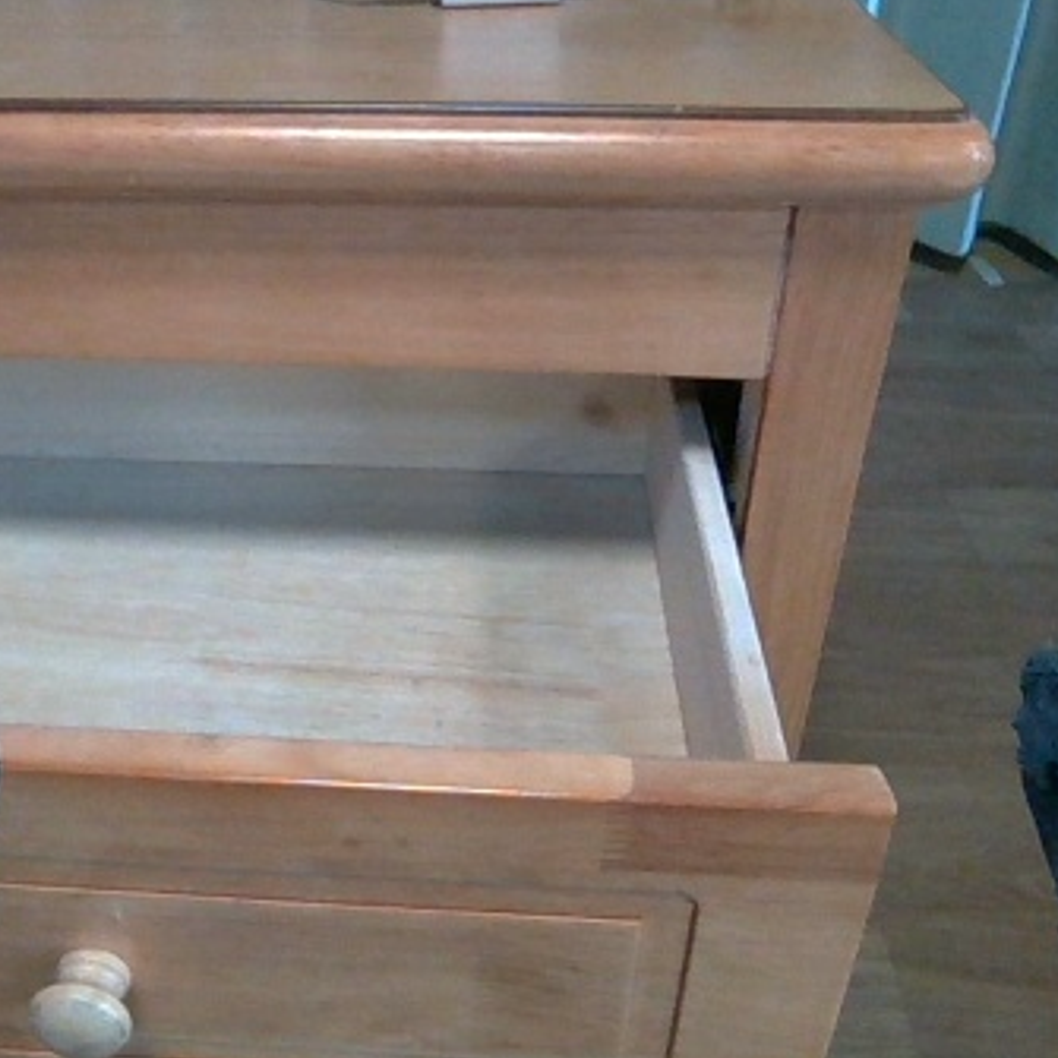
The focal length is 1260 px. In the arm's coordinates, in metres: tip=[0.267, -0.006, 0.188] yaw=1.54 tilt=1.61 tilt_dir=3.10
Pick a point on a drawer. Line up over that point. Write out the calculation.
Drawer: pixel (131, 772)
Going straight down, the gripper lands: below the image
Error right in the image: about -0.068 m
Error up in the image: about 0.134 m
Image right, in the arm's axes = (cos(yaw), sin(yaw)) = (cos(1.54), sin(1.54)) = (0.031, 1.000)
Image up, in the arm's axes = (-sin(yaw), cos(yaw)) = (-1.000, 0.031)
Move = error right * image right + error up * image up = -0.068 * (0.031, 1.000) + 0.134 * (-1.000, 0.031) = (-0.136, -0.064) m
Target = tip + move = (0.267, -0.006) + (-0.136, -0.064) = (0.131, -0.070) m
Distance to move = sqrt((-0.136)^2 + (-0.064)^2) = 0.150 m
Lined up before moving (within 0.02 m)? 0.150 >= 0.02, so no
